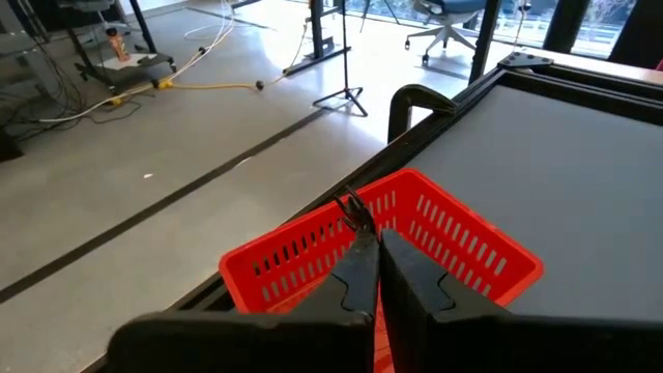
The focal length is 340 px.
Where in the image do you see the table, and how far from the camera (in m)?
(559, 167), 0.327 m

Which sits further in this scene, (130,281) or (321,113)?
(321,113)

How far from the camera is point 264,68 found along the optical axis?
2.77 m

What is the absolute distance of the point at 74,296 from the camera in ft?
3.93

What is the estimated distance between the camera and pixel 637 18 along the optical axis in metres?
1.98

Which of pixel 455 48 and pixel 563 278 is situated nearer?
pixel 563 278

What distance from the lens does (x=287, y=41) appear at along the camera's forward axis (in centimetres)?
321.6

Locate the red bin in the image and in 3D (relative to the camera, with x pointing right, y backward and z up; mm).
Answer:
(455,245), at (83, -230, -38)

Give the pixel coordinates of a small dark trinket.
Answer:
(352,210)

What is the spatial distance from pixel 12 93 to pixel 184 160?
1.72 meters

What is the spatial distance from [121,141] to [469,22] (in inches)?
110.68

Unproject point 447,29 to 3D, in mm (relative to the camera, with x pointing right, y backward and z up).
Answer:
(924, -2734, 1315)

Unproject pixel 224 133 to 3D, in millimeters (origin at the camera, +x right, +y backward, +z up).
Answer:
(-672, -2043, 346)

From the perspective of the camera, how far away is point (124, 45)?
9.543ft

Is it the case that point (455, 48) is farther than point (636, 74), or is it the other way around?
point (455, 48)

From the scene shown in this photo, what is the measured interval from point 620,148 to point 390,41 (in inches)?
121.13

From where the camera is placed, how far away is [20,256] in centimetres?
136.2

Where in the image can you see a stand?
(347,91)

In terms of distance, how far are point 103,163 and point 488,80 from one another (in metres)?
2.05

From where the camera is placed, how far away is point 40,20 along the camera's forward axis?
2622mm

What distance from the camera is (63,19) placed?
254.8 centimetres
